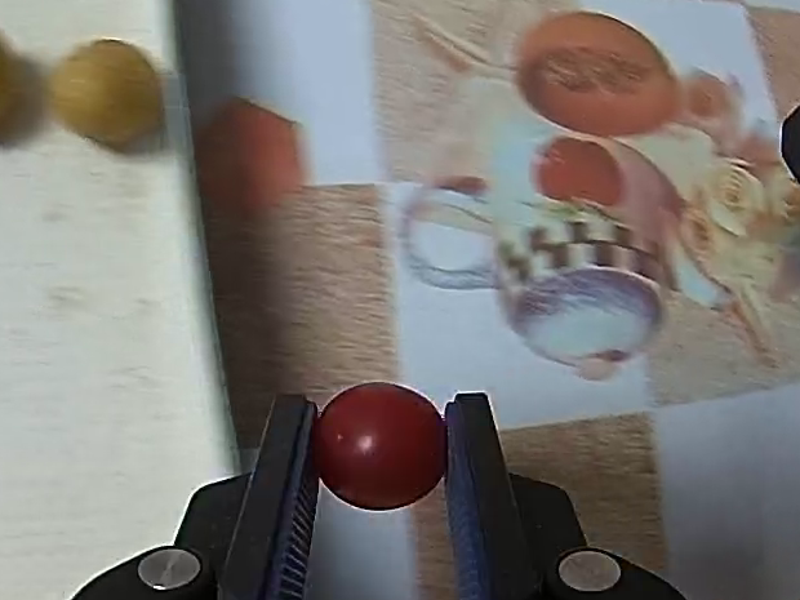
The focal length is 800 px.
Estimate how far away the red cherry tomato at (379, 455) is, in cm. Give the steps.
True span ≈ 1.9 cm
Edges: (379, 382), (379, 511)
Span in the image = 511 - 382 = 129 px
Distance from the camera = focal length × true span / span in the image = 800 × 1.9 / 129 = 11.8 cm
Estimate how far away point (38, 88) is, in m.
0.188
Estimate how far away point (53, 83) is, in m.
0.172
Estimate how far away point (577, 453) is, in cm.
18.7
